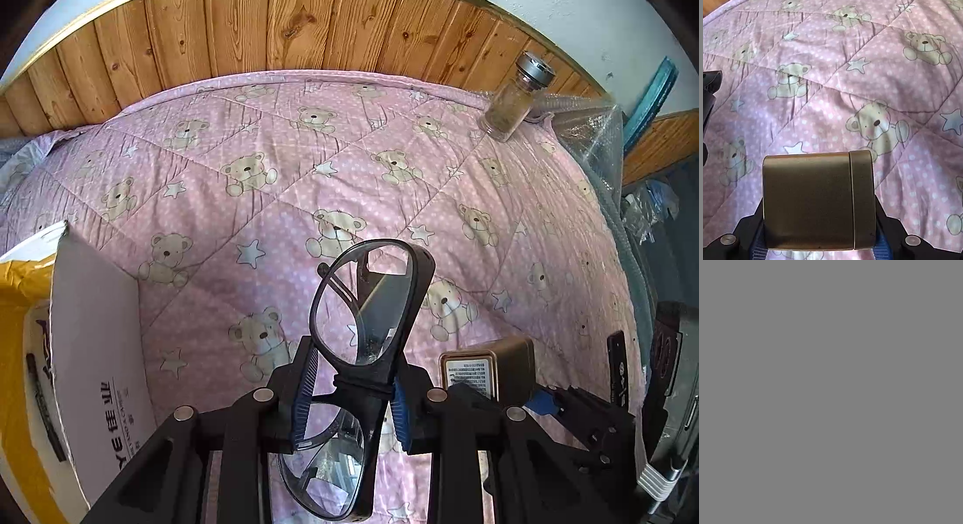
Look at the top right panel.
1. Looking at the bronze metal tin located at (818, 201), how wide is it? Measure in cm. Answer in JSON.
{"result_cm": 5.1}
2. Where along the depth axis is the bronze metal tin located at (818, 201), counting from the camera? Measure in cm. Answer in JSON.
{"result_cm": 9.1}
